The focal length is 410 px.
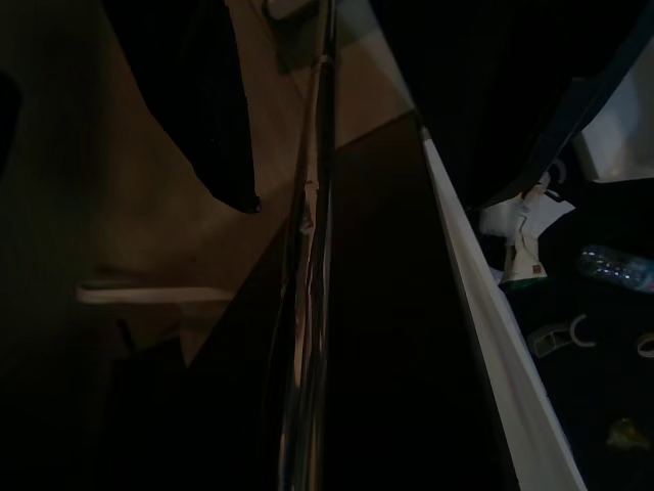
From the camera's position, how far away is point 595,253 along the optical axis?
2.209 feet

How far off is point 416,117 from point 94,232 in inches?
26.35

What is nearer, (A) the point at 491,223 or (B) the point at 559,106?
(B) the point at 559,106

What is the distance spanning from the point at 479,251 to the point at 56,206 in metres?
0.816

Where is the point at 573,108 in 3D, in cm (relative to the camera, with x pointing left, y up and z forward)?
(-4.3, 2.4, 6.9)

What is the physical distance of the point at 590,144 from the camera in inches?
23.32

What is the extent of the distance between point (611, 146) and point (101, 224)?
0.910 m

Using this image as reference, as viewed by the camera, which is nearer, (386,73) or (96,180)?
(386,73)

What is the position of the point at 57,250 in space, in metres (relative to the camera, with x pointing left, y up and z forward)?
(0.565, -0.006, 0.851)

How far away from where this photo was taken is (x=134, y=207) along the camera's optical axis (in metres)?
0.802

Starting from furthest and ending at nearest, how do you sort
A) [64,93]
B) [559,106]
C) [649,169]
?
1. [64,93]
2. [649,169]
3. [559,106]

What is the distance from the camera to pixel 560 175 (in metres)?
0.644

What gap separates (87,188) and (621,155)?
93.5 centimetres

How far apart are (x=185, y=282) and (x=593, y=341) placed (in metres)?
0.799

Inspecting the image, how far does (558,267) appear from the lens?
703mm

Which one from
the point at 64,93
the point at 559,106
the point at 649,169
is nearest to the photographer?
the point at 559,106

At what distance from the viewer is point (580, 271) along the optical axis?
68.6 cm

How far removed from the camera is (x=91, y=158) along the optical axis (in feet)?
2.581

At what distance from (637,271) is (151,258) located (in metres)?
0.884

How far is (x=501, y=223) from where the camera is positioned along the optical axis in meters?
0.647

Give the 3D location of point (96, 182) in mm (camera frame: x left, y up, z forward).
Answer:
(452, 128, 797)

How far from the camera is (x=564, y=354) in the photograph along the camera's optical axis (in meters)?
0.760
